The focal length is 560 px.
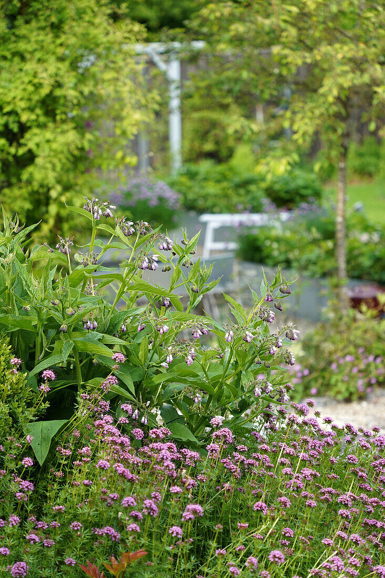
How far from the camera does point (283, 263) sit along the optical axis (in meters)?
6.53

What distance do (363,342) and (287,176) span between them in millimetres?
5965

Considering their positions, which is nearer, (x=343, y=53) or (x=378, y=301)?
(x=343, y=53)

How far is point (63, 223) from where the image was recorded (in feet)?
15.3

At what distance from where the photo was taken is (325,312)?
5.32 metres

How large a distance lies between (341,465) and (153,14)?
1718 cm

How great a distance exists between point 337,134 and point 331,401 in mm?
2349

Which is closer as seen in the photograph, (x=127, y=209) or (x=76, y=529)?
(x=76, y=529)

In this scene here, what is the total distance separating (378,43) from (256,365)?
360 cm

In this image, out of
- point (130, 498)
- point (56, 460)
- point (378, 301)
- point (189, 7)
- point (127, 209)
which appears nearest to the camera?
point (130, 498)

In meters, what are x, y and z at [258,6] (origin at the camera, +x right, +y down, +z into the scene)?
(0.55, -2.37, 4.70)

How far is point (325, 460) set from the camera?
6.15ft

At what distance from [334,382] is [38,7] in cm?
380

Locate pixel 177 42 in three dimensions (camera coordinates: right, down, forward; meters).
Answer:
(-0.15, -2.49, 5.68)

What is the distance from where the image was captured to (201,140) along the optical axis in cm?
1436

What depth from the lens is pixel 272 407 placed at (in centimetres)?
198

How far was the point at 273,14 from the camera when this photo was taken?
4418 millimetres

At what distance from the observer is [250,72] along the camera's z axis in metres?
5.19

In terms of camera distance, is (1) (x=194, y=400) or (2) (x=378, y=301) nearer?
(1) (x=194, y=400)

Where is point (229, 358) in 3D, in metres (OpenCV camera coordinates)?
(0.12, 0.22, 1.75)

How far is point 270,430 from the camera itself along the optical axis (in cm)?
202

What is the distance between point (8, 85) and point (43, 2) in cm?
86

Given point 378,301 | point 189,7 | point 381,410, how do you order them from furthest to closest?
point 189,7 → point 378,301 → point 381,410
